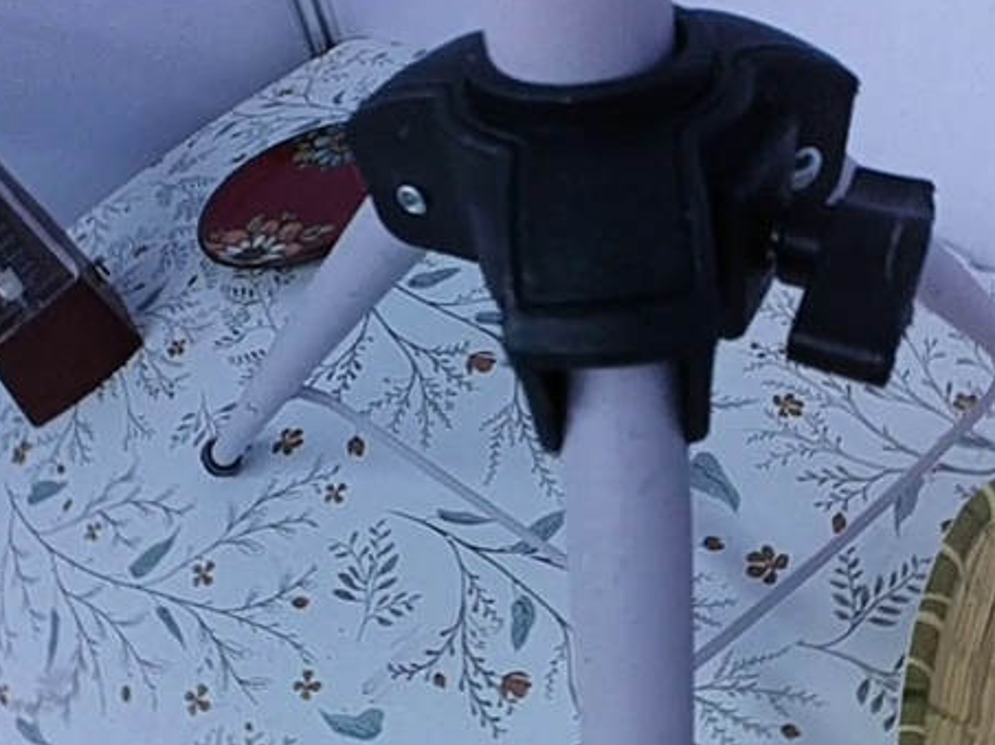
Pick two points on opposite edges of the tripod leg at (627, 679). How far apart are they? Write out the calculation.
Physical size ≈ 1.1 cm
Edges: (578, 683), (690, 676)
Size in pixels = √((690 − 578)² + (683 − 676)²) = 112 px
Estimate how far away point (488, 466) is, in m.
0.335
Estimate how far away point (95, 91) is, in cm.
52.9
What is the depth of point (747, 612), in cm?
28.2
